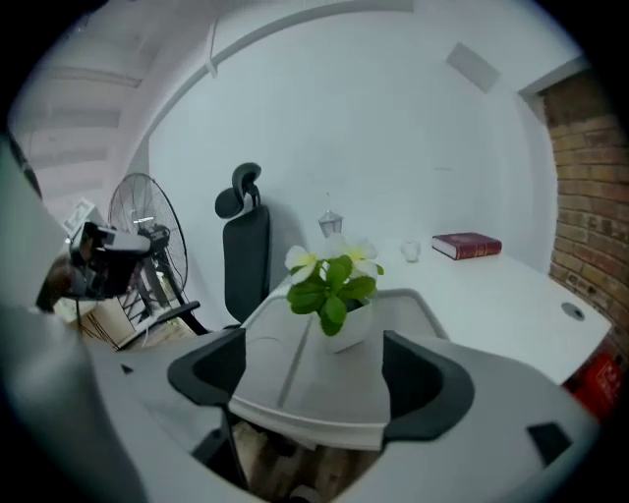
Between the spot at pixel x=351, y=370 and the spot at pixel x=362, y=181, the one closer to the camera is the spot at pixel x=351, y=370.
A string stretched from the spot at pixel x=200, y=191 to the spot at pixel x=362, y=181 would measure 91 cm.
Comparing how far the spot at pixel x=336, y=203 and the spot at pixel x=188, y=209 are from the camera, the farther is the spot at pixel x=188, y=209.
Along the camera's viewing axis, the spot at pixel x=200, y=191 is 74 cm out.
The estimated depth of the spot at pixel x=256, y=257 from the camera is 41 cm.
